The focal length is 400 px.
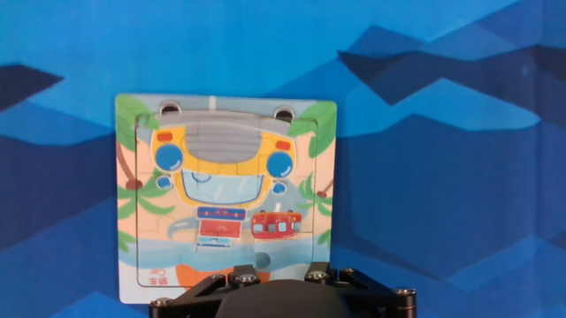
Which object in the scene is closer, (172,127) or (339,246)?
(172,127)

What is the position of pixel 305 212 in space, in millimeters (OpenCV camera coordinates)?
(14, 34, 284)

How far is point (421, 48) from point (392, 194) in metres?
0.105

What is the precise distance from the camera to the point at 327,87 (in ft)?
0.907

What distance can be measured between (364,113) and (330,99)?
2.7 cm

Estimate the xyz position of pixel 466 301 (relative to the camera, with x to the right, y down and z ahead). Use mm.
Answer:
(137, 104, 305)

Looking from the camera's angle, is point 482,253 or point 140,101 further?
point 482,253

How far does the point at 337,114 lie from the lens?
0.280 m

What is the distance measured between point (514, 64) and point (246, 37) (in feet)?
0.619

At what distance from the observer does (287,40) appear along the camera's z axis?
0.270 m

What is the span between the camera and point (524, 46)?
281 mm

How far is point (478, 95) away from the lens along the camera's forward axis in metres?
0.284

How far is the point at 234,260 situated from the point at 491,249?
191 millimetres

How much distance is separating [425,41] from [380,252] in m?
0.153

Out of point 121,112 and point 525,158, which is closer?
point 121,112

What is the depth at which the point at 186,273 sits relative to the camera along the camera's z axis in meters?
0.284

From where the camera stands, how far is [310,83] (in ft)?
0.903

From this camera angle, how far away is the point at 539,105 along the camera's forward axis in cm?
28.8

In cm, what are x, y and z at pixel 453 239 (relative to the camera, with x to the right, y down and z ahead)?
(12.4, 5.6, 29.8)

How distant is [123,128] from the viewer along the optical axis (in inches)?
10.54

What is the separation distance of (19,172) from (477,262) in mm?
332
